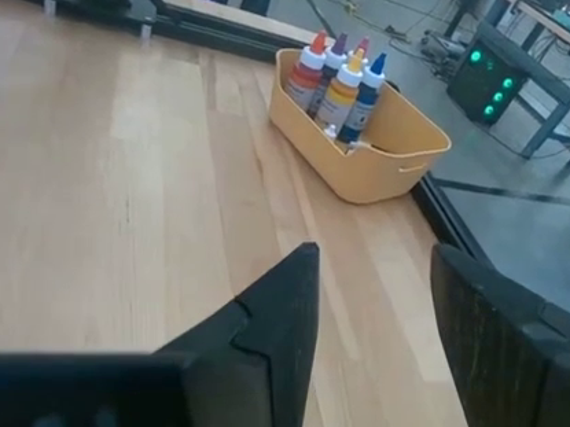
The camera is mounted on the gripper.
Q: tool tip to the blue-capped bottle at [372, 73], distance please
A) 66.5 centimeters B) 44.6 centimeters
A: B
